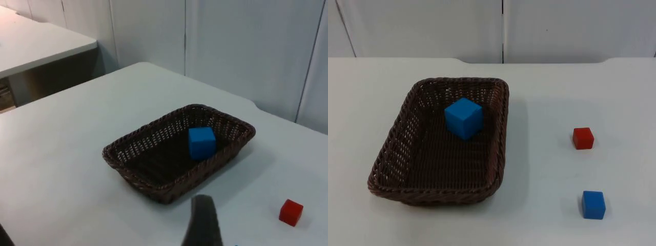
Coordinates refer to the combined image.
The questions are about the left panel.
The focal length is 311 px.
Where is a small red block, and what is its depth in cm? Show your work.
Location: (291, 212)
Endpoints: (285, 223), (295, 202)
Apparent size = √((295 - 285)² + (223 - 202)²) = 23 px
True size ≈ 3.9 cm
Distance from the camera = focal length × true size / apparent size = 311 × 3.9 / 23 = 52.7 cm
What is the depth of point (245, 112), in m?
0.861
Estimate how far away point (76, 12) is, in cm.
138.8
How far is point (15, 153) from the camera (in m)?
0.739
